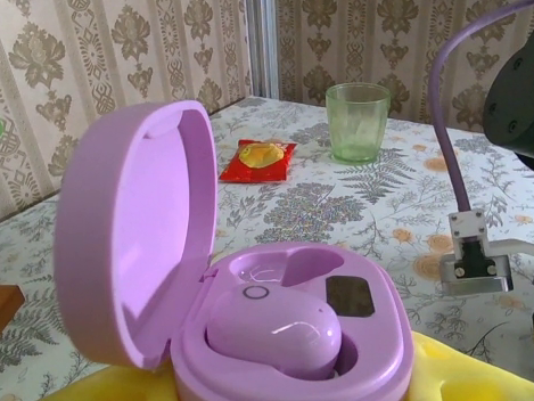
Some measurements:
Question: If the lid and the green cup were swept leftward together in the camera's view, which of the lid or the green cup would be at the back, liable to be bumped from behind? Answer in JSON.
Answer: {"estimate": "the green cup"}

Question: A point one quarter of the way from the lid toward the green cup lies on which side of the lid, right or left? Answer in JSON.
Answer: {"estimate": "right"}

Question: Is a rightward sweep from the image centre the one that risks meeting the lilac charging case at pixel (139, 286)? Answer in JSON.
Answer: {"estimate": "no"}

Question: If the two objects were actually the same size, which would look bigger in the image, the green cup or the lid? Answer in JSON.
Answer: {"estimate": "the lid"}

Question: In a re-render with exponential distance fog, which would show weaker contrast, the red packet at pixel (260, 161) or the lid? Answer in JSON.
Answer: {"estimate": "the red packet"}

